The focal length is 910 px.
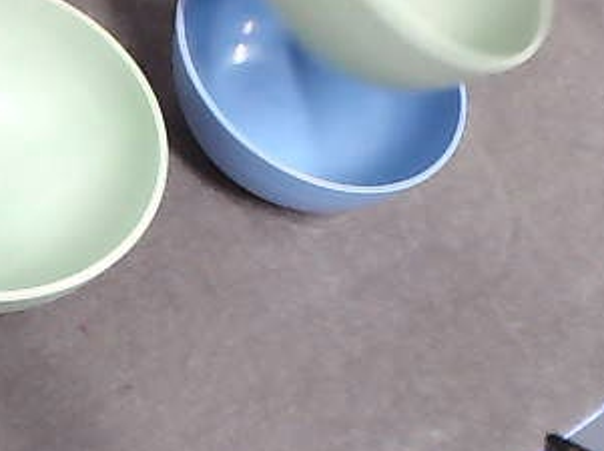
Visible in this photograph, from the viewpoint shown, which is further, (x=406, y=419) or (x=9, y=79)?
(x=406, y=419)

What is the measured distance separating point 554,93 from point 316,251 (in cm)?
20.2

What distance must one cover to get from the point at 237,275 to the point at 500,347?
0.433 ft

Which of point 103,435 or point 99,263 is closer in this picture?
point 99,263

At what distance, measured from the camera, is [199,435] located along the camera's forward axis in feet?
1.151

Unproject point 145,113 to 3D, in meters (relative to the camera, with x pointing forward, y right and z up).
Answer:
(0.354, -0.061, 0.044)

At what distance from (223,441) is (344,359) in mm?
70

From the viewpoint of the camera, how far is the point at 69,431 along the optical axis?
331mm

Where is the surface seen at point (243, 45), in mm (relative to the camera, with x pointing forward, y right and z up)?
(443, -28, 87)

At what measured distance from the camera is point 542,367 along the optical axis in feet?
1.434

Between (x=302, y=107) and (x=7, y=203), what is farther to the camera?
(x=302, y=107)

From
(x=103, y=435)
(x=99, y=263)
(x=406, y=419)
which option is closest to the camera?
(x=99, y=263)

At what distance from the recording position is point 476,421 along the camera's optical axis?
0.407 meters

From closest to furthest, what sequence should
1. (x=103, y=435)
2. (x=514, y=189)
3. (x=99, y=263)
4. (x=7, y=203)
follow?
(x=99, y=263), (x=103, y=435), (x=7, y=203), (x=514, y=189)

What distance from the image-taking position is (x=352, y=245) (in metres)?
0.428

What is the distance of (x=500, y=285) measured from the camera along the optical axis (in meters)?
0.453

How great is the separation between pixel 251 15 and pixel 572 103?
0.207 meters

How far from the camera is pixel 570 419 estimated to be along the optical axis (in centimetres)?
42.9

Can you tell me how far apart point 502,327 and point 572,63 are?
0.648 ft

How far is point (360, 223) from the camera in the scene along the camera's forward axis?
1.434 ft

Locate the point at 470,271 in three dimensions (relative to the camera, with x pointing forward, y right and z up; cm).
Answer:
(45.0, 8.2, -2.3)

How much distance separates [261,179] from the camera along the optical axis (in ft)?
1.239

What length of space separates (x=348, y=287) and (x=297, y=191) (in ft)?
0.209
